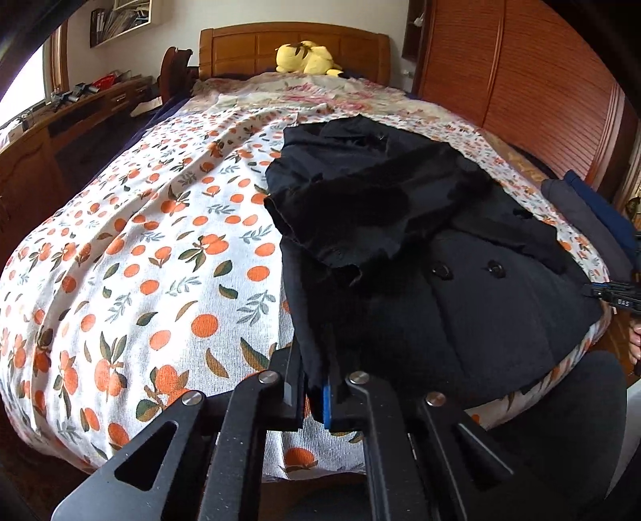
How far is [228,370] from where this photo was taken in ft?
0.456

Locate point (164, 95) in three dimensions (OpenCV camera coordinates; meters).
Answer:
(-0.711, -0.826, 0.781)

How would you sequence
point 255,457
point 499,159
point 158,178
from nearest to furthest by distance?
point 255,457, point 158,178, point 499,159

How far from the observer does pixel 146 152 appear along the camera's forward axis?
43.6cm

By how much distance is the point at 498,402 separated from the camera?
5.05 inches

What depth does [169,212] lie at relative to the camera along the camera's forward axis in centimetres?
28.3

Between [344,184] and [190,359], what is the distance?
215mm

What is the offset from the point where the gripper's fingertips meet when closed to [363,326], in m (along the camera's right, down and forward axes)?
(0.035, 0.005, 0.039)

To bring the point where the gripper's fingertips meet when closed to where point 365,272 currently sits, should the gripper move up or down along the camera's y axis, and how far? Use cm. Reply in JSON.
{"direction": "up", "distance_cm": 3.3}

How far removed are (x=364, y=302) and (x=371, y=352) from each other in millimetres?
41

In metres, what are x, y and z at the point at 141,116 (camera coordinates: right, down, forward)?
(-0.977, -0.867, 0.924)

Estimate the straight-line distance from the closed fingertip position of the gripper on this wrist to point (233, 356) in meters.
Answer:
0.059

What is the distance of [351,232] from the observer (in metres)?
0.222

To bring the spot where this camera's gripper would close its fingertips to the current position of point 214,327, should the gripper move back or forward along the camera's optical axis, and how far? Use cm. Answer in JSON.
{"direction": "forward", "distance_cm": 3.1}

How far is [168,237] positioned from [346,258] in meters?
0.201

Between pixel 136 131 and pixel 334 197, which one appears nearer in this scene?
pixel 334 197

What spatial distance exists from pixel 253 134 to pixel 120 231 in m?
0.365

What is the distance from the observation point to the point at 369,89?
45.45 inches

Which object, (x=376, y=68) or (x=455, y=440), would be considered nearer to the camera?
(x=455, y=440)

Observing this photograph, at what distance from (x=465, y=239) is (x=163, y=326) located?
1.058 ft

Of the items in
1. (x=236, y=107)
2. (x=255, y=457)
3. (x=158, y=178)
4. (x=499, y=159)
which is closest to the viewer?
(x=255, y=457)

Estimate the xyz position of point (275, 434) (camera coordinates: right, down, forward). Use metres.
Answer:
(-0.024, 0.098, 0.122)

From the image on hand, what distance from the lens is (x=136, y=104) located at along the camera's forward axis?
0.965m

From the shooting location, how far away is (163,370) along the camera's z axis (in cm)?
13.4

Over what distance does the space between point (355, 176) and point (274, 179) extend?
112mm

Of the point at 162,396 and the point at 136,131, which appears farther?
the point at 136,131

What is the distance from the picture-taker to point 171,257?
22.1 centimetres
